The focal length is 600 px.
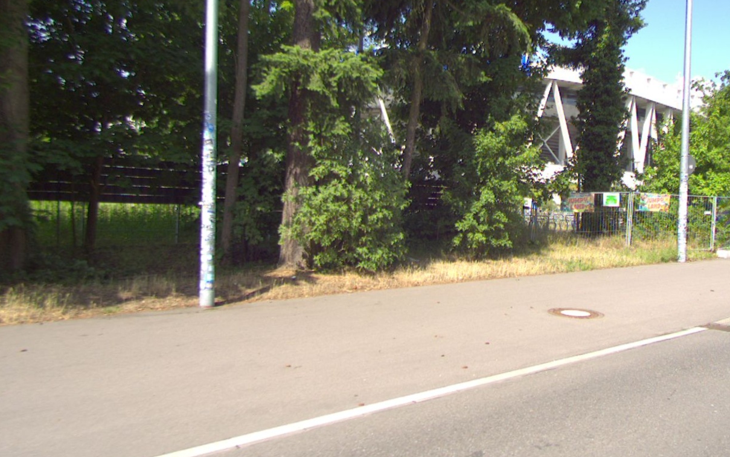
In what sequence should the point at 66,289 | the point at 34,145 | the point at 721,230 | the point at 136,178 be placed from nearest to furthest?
the point at 66,289 < the point at 34,145 < the point at 136,178 < the point at 721,230

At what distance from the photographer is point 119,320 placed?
8027 mm

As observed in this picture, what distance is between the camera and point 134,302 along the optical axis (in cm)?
905

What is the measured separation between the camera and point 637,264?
15793mm

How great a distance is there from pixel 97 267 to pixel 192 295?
397cm

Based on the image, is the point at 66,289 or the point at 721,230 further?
the point at 721,230

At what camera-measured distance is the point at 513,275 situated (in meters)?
13.0

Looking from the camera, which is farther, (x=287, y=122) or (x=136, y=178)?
(x=136, y=178)

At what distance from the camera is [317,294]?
10179mm

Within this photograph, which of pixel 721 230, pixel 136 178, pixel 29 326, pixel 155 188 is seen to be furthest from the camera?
pixel 721 230

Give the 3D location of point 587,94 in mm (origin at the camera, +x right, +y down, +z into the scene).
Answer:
(8398, -4869, 21757)

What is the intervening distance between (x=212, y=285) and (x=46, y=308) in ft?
8.25

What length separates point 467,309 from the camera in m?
9.00

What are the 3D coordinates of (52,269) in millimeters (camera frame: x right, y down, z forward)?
(-5014, 621, 10377)

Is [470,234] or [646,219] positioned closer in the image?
[470,234]

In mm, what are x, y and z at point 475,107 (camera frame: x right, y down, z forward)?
(3519, -3686, 18669)

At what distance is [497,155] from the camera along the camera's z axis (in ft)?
46.6

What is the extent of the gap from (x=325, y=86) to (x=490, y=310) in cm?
489

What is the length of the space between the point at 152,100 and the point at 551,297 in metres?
10.6

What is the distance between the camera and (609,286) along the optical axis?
38.1 feet

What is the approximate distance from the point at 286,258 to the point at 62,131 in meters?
4.70

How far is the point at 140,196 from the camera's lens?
47.7 ft

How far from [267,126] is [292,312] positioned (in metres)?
5.19
